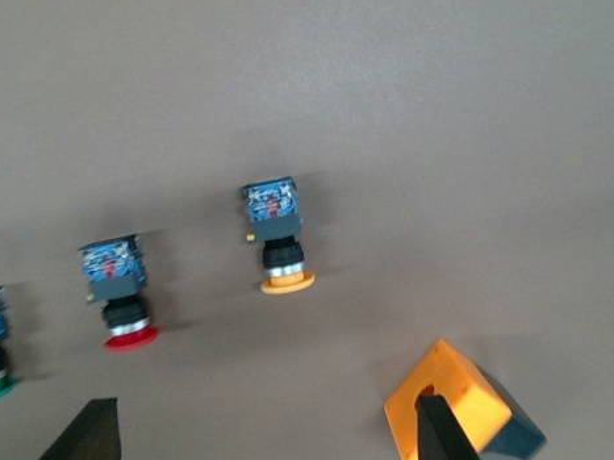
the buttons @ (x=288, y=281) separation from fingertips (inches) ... 7.8
